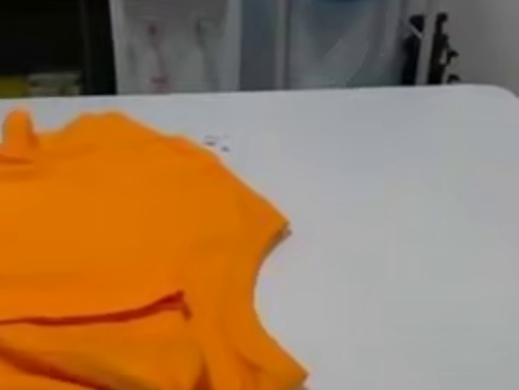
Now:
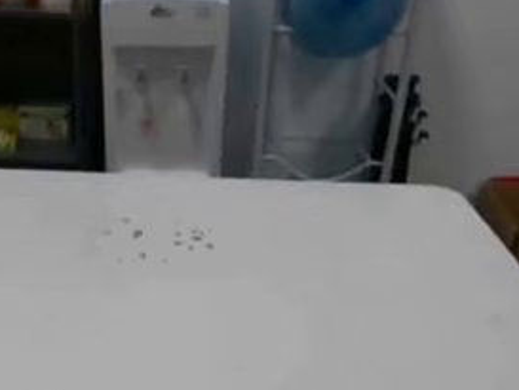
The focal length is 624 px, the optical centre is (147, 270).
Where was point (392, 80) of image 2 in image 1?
[418, 21]
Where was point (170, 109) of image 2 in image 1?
[184, 62]
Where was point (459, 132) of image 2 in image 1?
[490, 74]
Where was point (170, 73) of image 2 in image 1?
[182, 24]
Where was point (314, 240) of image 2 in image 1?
[348, 138]
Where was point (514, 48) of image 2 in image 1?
out of view
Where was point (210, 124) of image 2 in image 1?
[227, 76]
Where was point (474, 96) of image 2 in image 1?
[505, 34]
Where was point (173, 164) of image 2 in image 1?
hidden
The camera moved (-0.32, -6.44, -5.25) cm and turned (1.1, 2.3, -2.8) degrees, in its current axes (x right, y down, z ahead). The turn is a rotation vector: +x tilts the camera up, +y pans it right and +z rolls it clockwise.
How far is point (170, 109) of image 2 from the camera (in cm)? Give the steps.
Match in image 1: (184, 62)
Lens distortion: small
With the camera's turn undone = (184, 62) rotated by (-1.1, -2.3, 2.8) degrees = (169, 77)
Shift in y = 77 − 109 = -32 px
Pixels from centre = 77 − 270 = -193 px
Depth = (focal length × move down − pixels from centre × move ahead) ÷ shift = (624 × (-6.44) − (-193) × (-5.25)) ÷ (-32) = (-4018.56 − 1013.25) ÷ (-32) = -5031.81 ÷ (-32) = 157.2 cm
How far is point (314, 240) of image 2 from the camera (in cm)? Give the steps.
Match in image 1: (348, 138)
Lens distortion: small
With the camera's turn undone = (348, 138) rotated by (-1.1, -2.3, 2.8) degrees = (326, 161)
Shift in y = 161 − 240 = -79 px
Pixels from centre = 161 − 270 = -109 px
Depth = (focal length × move down − pixels from centre × move ahead) ÷ shift = (624 × (-6.44) − (-109) × (-5.25)) ÷ (-79) = (-4018.56 − 572.25) ÷ (-79) = -4590.81 ÷ (-79) = 58.1 cm
